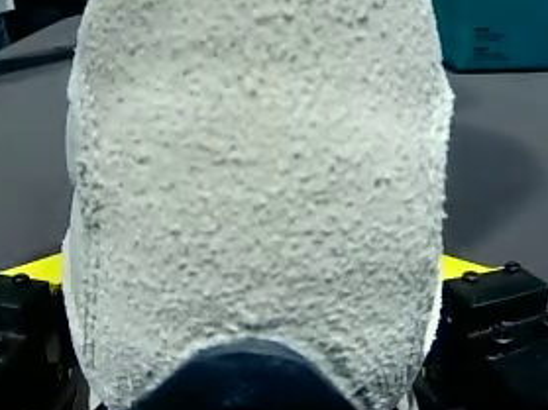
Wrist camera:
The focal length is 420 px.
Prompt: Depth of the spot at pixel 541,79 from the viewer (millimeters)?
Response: Roughly 394 millimeters

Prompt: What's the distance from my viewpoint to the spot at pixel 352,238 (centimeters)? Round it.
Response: Roughly 6 centimeters

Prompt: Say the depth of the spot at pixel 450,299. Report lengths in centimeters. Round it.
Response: Roughly 8 centimeters

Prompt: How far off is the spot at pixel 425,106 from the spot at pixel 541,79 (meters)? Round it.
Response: Roughly 0.45 meters

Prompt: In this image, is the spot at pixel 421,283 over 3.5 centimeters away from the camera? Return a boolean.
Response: True

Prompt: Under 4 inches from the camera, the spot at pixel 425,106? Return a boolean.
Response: True

